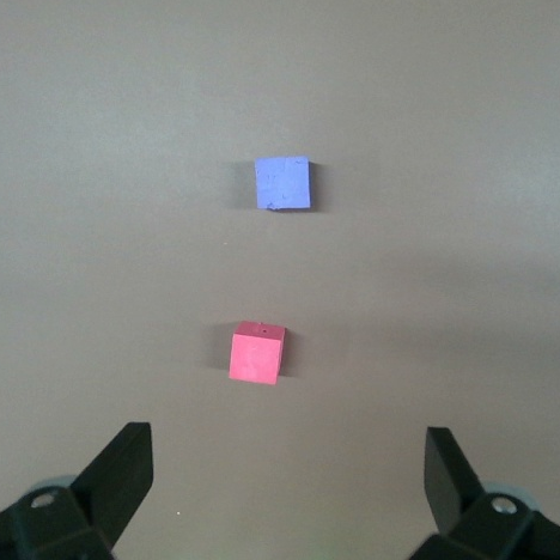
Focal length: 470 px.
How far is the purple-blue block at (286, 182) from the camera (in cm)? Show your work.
Actual size ≈ 6.1 cm
Edges: (256, 184), (308, 182)
Apparent size = sqrt((308 - 256)^2 + (184 - 182)^2) = 52 px
Distance from the camera = focal length * actual size / apparent size = 470 * 6.1 / 52 = 55.1 cm
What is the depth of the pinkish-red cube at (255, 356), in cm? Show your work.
Actual size ≈ 7.4 cm
Edges: (252, 380), (260, 323)
Apparent size = sqrt((260 - 252)^2 + (380 - 323)^2) = 58 px
Distance from the camera = focal length * actual size / apparent size = 470 * 7.4 / 58 = 60.0 cm
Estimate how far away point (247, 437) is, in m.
0.658
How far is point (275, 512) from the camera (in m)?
0.677
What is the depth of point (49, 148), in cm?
59.4
